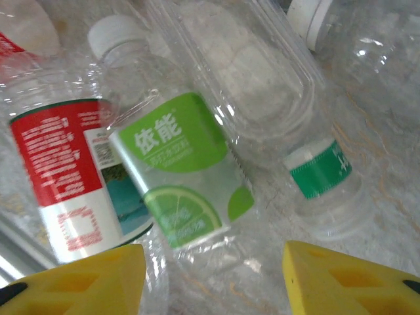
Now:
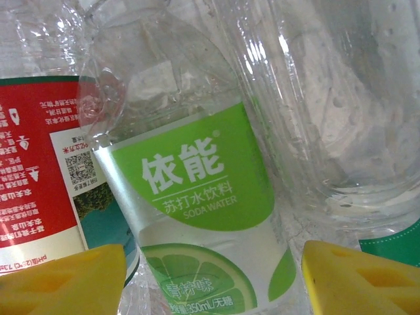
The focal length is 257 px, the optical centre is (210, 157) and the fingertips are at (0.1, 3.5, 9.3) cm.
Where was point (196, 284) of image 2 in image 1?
[178, 214]
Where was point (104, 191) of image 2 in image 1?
[119, 169]
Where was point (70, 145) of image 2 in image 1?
[96, 138]
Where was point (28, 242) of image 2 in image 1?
[76, 197]
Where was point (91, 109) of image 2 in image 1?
[106, 115]
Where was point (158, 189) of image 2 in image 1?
[146, 151]
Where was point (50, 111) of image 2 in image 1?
[83, 118]
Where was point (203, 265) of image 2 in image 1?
[181, 199]
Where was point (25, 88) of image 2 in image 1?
[70, 106]
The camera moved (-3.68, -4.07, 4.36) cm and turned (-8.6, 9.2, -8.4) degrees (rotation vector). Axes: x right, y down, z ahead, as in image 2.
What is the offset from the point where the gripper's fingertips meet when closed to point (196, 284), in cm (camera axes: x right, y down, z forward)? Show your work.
In image 1: (178, 214)
Lens distortion: small
Without the rotation = (178, 214) rotated by (8.6, -9.2, 8.4) degrees = (131, 168)
Shift in y = 168 - 284 = -116 px
Pixels from centre = 168 - 157 = 11 px
Depth = (focal length * move down - pixels from centre * move ahead) / shift = (257 * (-4.07) - 11 * 4.36) / (-116) = (-1045.99 - 47.96) / (-116) = -1093.95 / (-116) = 9.4 cm
Right of the camera = (x - centre x) * depth / focal length = (196 - 210) * 9.4 / 257 = -0.5 cm
Down from the camera = (y - centre y) * depth / focal length = (284 - 157) * 9.4 / 257 = 4.6 cm
Offset = (right, down, depth) - fingertips = (-0.5, 4.6, 9.4) - (0.1, 3.5, 9.3) = (-0.6, 1.1, 0.1) cm
If I closed now, would that point be between the fingertips? maybe
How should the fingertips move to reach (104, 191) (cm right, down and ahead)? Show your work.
In image 1: (119, 169)
Lens distortion: small
Without the rotation = (119, 169) rotated by (8.6, -9.2, 8.4) degrees = (70, 112)
Shift in y = 112 - 191 = -79 px
Pixels from centre = 112 - 157 = -45 px
Depth = (focal length * move down - pixels from centre * move ahead) / shift = (257 * (-4.07) - (-45) * 4.36) / (-79) = (-1045.99 - (-196.2)) / (-79) = -849.79 / (-79) = 10.8 cm
Right of the camera = (x - centre x) * depth / focal length = (104 - 210) * 10.8 / 257 = -4.5 cm
Down from the camera = (y - centre y) * depth / focal length = (191 - 157) * 10.8 / 257 = 1.4 cm
Offset = (right, down, depth) - fingertips = (-4.5, 1.4, 10.8) - (0.1, 3.5, 9.3) = (-4.6, -2.1, 1.5) cm
If I closed now, would that point be between the fingertips? no
